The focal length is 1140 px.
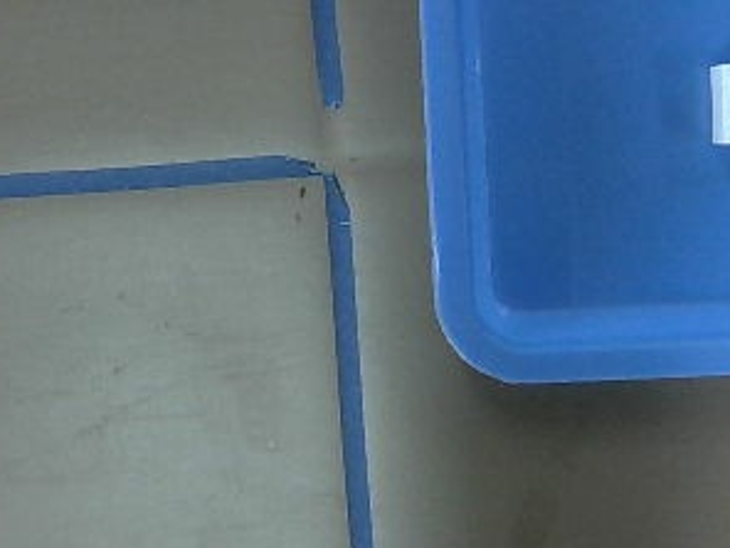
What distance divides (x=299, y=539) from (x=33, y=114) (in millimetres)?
218

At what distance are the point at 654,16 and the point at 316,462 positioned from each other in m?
0.238

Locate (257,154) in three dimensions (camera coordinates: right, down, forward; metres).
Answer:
(-0.046, -0.051, 0.487)

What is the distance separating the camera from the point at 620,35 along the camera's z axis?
47.2 centimetres

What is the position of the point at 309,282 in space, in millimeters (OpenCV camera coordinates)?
(-24, 4, 493)

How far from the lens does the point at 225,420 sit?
0.503 meters

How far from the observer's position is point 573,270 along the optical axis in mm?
485

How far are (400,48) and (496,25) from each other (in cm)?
4.1

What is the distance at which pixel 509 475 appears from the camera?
499mm

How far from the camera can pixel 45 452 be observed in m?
0.509

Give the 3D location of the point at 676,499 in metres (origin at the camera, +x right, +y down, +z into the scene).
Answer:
(0.135, 0.098, 0.497)

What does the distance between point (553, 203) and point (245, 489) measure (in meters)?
0.183

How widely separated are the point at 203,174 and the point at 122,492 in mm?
146

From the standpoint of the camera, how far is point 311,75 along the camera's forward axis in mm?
481

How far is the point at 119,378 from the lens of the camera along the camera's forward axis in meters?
0.503

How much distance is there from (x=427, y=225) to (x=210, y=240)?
0.307 ft

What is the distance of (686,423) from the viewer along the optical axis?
49.3 centimetres

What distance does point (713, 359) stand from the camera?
458 millimetres
